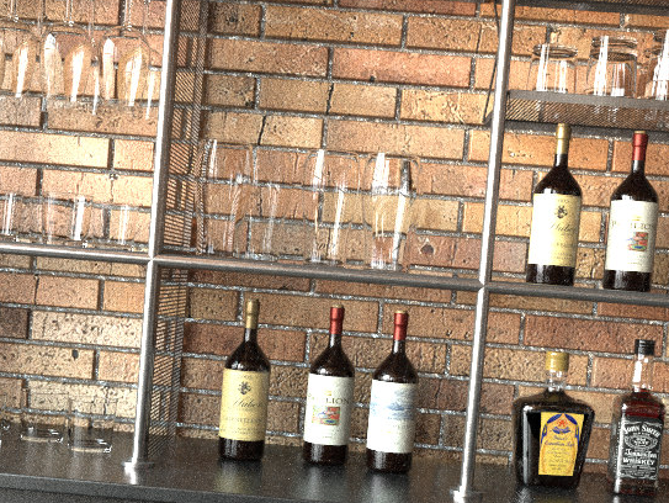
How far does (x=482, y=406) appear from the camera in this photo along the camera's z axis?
2.21m

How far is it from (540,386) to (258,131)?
77cm

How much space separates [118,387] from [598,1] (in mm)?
1232

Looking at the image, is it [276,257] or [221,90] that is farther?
[221,90]

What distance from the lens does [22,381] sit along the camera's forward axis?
2218 mm

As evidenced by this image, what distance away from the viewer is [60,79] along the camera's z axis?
1.90 meters

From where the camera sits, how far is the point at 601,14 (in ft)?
7.28

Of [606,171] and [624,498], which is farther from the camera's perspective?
[606,171]

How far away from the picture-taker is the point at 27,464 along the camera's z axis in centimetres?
178

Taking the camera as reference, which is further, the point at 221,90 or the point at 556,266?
the point at 221,90

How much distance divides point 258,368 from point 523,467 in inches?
20.2

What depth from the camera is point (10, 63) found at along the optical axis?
74.7 inches

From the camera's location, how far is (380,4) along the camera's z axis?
223 cm

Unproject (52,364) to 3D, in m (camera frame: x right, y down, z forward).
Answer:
(-0.58, 0.23, 2.22)

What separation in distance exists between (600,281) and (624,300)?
390mm

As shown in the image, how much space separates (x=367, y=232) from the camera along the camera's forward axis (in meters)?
1.94

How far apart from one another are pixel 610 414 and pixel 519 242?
0.39m

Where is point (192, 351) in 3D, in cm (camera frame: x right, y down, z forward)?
(-29, 21, 222)

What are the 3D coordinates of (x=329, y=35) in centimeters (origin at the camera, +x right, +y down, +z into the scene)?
(-1, -43, 222)

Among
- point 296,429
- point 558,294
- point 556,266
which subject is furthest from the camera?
point 296,429

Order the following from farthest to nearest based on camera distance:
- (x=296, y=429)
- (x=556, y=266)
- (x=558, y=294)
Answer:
(x=296, y=429) > (x=556, y=266) > (x=558, y=294)

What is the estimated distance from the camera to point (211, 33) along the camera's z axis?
7.36ft

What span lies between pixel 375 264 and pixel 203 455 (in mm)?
482
